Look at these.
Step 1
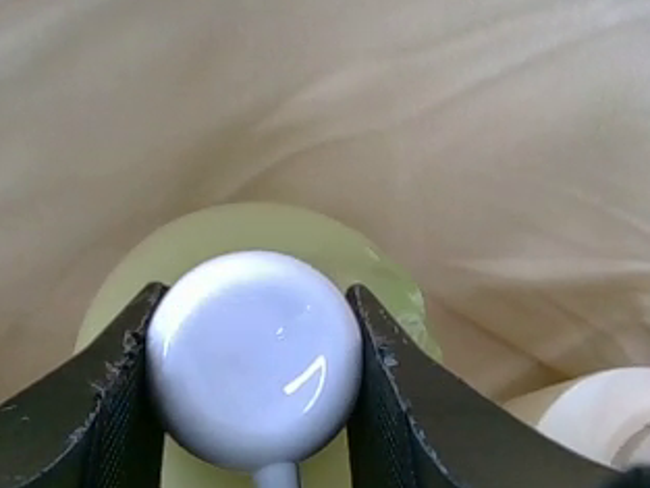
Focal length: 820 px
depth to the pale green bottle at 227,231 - 6.6 in.
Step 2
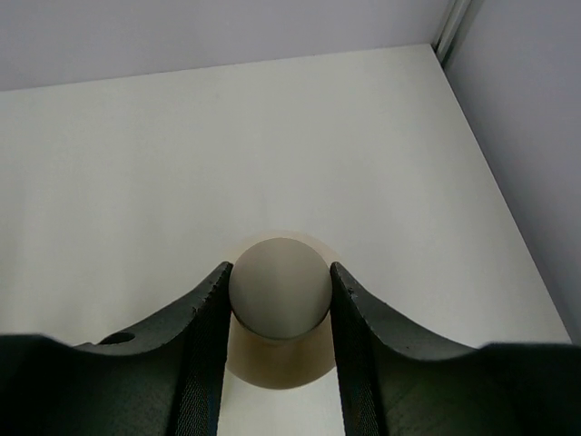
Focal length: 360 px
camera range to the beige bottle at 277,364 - 5.4 in.
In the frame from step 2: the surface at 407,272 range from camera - 15.2 in.
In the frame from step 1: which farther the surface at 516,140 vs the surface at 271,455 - The surface at 516,140.
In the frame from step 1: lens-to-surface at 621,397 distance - 8.4 in.
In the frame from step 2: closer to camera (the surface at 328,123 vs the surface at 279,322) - The surface at 279,322.
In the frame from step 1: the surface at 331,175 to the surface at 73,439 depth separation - 6.3 in.
